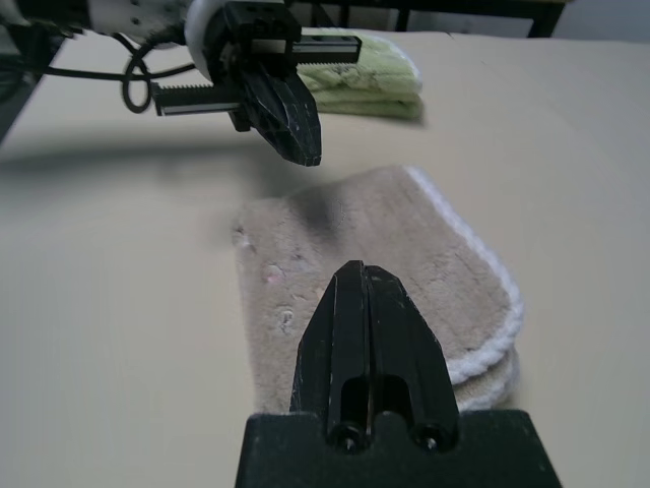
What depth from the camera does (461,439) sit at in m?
0.06

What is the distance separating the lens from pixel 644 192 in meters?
0.39

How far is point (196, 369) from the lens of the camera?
19.9 cm

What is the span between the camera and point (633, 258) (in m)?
0.31

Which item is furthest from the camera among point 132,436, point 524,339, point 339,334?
point 524,339

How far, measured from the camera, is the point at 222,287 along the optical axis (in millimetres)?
238

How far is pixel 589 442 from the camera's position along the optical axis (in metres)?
0.20

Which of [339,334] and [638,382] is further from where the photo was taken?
[638,382]

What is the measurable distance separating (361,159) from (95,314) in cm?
24.3

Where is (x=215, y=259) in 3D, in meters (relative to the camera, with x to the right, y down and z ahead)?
(-0.065, 0.008, 0.252)

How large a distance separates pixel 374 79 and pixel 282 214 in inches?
8.26

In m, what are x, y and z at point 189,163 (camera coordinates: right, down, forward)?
(-0.104, -0.067, 0.319)

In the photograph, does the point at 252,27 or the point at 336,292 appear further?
the point at 252,27

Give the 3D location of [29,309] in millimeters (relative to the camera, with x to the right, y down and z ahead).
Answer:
(-154, 33, 209)

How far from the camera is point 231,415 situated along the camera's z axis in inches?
7.33

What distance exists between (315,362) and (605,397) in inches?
8.64

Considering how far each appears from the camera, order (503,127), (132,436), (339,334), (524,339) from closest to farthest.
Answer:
(339,334)
(132,436)
(524,339)
(503,127)

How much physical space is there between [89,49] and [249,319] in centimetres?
40.5

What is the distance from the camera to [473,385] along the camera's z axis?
17.8 centimetres

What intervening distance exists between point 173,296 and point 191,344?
0.112 feet

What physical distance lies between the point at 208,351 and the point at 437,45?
62.6cm

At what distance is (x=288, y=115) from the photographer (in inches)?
7.67

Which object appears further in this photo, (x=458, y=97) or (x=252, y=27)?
(x=458, y=97)
